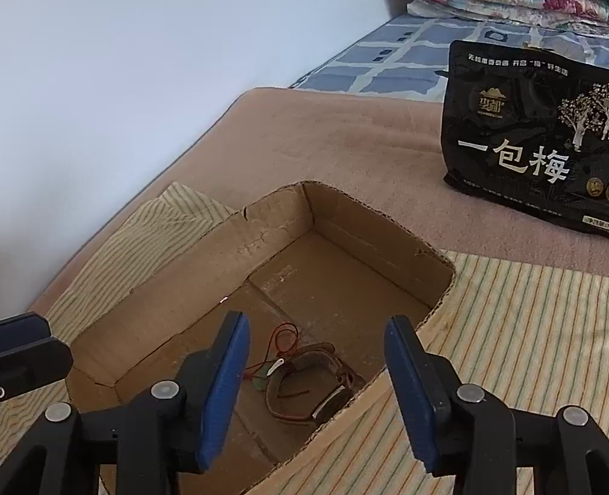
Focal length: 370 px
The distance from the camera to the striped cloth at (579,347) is 211 millimeters.
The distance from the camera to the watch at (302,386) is 250 millimeters.
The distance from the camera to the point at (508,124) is 286 millimeters.
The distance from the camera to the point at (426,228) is 334 millimeters.
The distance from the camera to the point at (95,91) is 406 millimeters.
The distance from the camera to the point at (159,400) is 76 millimeters.
